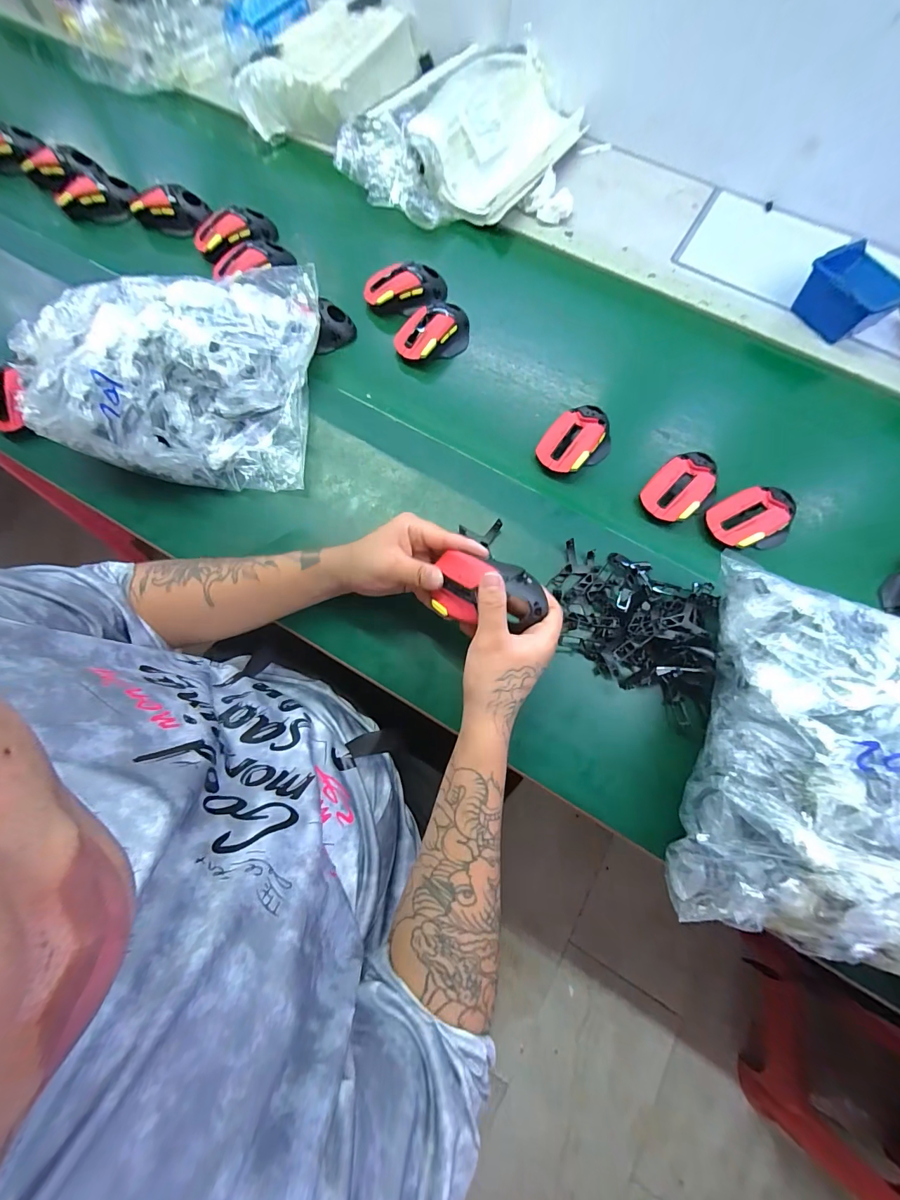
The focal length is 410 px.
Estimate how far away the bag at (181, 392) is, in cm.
50.1
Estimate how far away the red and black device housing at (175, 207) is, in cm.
62.3
